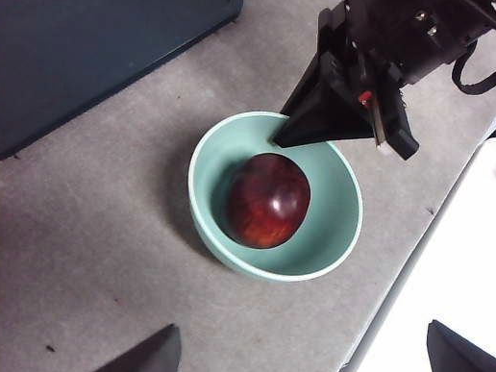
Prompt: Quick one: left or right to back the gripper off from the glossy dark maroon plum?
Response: right

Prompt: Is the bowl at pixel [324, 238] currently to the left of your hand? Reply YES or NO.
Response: NO

